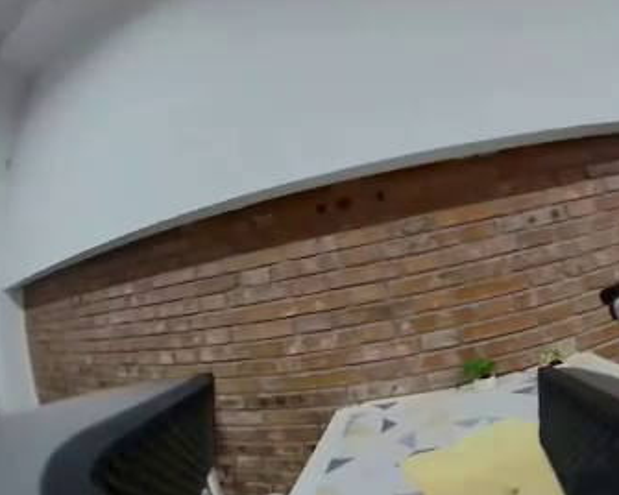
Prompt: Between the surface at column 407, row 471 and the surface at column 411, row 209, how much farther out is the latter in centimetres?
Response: Around 37.5 cm

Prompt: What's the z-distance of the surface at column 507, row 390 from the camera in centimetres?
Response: Around 55.8 cm

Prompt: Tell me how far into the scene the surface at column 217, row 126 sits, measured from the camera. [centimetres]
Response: Around 89.3 cm

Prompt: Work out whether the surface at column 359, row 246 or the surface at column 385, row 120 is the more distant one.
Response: The surface at column 359, row 246

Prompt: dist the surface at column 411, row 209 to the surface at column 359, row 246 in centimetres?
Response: Around 19.5 cm

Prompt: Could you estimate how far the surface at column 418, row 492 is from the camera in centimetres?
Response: Around 35.1 cm

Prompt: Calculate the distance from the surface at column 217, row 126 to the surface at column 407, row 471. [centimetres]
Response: Around 106.3 cm

